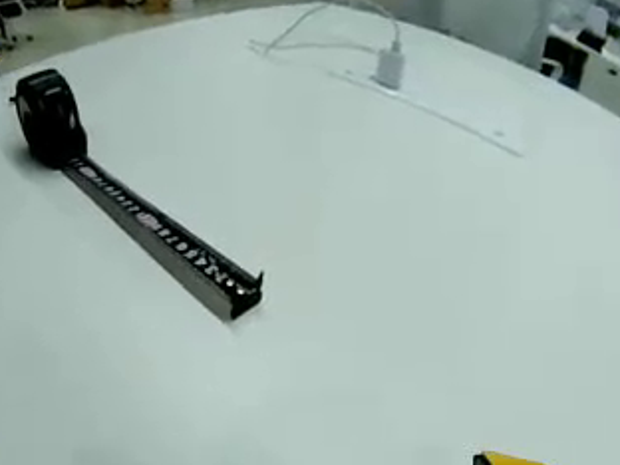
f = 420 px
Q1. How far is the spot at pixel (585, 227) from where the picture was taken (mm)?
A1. 338 mm.

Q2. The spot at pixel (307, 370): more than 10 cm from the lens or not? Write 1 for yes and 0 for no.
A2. 1

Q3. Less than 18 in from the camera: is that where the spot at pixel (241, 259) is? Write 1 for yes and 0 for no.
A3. 1

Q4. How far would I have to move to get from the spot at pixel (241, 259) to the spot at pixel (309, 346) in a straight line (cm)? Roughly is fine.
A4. 7 cm.

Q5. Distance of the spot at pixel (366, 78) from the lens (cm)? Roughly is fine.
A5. 52 cm.

